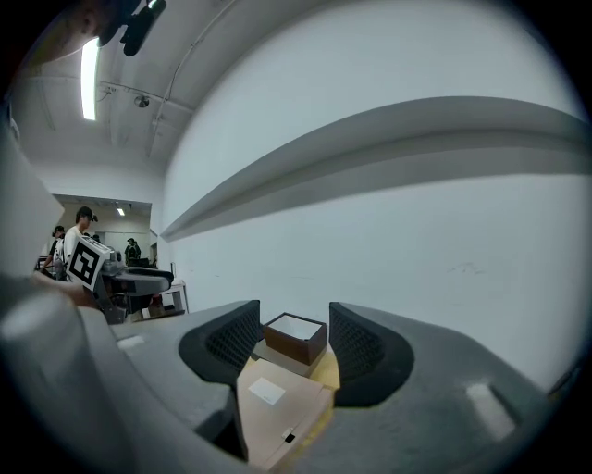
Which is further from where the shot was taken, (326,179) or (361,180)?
(326,179)

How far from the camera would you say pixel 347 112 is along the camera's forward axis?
0.273 m

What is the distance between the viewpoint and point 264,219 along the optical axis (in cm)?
64.5

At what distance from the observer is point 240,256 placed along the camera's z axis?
74.3 cm

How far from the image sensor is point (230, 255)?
80.1 centimetres

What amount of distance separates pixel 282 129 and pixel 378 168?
0.332 metres

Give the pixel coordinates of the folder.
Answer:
[273,407]

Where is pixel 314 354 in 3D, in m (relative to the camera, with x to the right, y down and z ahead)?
(0.065, 0.386, 0.368)

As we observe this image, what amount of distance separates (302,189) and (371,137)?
299 millimetres

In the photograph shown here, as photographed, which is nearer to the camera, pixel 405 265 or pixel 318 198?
pixel 405 265

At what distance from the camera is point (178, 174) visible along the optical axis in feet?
4.014

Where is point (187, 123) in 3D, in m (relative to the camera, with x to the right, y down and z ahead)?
(-1.634, -1.690, 1.469)

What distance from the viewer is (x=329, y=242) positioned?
46.9 cm

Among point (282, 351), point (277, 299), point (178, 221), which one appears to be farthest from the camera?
point (178, 221)

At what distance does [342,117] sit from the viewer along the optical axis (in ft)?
0.917

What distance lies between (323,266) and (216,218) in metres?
0.813

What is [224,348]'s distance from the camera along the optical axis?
0.057 m

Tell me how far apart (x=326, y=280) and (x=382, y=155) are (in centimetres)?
46.4
